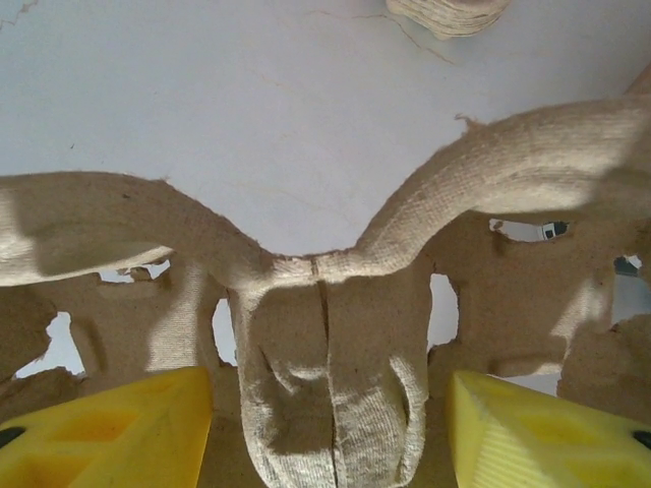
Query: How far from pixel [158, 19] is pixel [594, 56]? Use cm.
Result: around 35.8 centimetres
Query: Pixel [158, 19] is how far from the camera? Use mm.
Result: around 324 millimetres
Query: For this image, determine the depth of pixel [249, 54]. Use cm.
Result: around 32.3 centimetres
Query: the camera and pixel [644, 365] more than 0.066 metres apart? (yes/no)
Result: yes
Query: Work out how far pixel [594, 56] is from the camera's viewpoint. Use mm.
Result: around 323 millimetres
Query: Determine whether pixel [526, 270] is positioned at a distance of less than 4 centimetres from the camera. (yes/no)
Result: no
